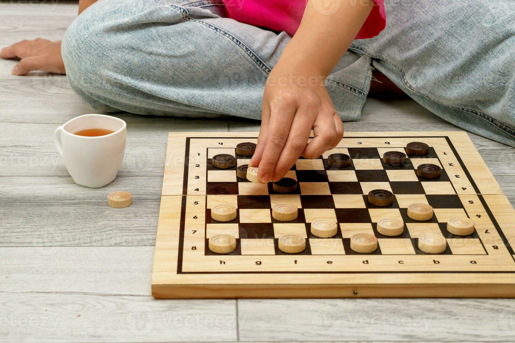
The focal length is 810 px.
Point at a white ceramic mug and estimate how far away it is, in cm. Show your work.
Pixel: (92, 149)
Opposite edges: (87, 114), (97, 188)
Size in pixels = sqrt((97 - 87)^2 + (188 - 114)^2) = 75 px
True size ≈ 7.5 cm
Distance = focal length * true size / size in pixels = 810 * 7.5 / 75 = 81.0 cm
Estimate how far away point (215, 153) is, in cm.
87.2
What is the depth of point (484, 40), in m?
0.93
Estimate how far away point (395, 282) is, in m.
0.68
